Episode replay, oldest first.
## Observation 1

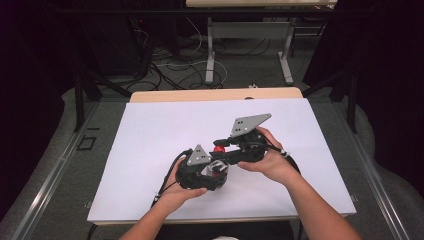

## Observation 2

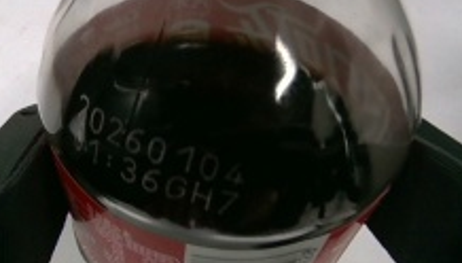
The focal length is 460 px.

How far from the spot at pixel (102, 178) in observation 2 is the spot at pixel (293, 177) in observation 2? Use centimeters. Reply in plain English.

It comes to 2.9 centimeters.

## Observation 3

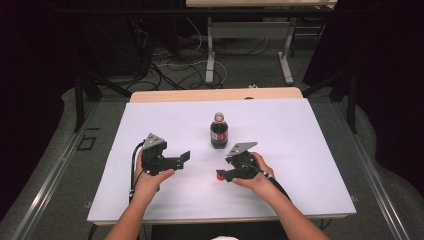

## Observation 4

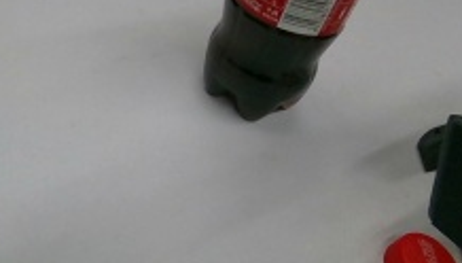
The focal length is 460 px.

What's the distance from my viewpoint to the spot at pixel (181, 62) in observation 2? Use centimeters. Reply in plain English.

I'd estimate 6.6 centimeters.

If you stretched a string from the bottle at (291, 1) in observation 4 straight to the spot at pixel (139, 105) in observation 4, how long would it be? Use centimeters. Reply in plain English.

About 9.9 centimeters apart.

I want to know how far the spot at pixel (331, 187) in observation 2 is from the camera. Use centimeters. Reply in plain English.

I'd estimate 7.3 centimeters.

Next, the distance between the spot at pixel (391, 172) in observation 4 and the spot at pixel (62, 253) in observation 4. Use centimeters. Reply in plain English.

Roughly 18.5 centimeters in a straight line.

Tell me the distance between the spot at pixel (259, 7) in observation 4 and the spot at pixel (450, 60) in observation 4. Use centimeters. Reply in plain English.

Roughly 22.4 centimeters.

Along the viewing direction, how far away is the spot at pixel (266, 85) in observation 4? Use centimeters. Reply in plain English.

Depth: 24.5 centimeters.

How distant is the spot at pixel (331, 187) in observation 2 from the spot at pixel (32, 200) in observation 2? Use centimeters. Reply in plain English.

Just about 5.2 centimeters.

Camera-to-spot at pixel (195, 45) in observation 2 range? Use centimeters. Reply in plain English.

Around 6.5 centimeters.

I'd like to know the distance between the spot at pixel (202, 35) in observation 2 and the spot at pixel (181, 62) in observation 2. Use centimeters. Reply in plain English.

The distance is about 0.5 centimeters.

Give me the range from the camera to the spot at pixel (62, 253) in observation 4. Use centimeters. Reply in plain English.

About 18.5 centimeters.

